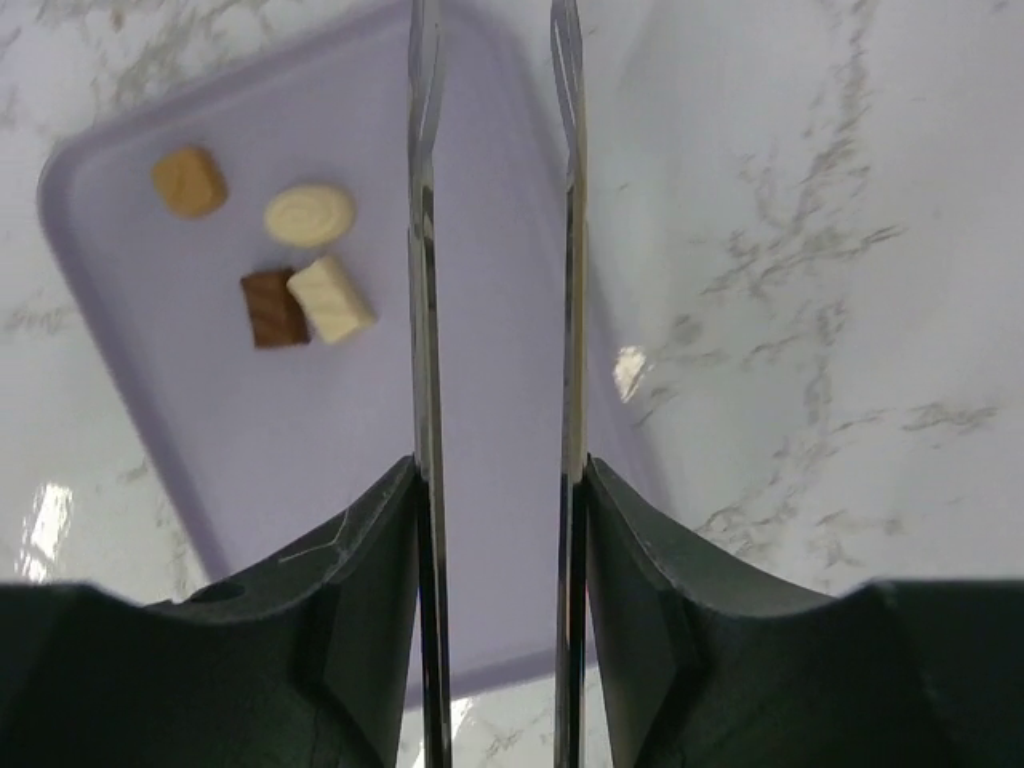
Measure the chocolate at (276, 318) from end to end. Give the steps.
True span ≈ 3.2 cm
Opposite edges: (266, 272), (283, 345)
Apparent span = √((283 − 266)² + (345 − 272)²) = 75 px
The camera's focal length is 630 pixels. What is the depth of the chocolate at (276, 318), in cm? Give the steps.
Depth = focal length × true span ÷ apparent span = 630 × 3.2 ÷ 75 = 26.9 cm
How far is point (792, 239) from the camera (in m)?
0.264
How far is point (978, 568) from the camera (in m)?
0.288
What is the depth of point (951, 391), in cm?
27.2
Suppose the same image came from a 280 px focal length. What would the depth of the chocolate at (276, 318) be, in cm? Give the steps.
Depth = focal length × true span ÷ apparent span = 280 × 3.2 ÷ 75 = 11.9 cm
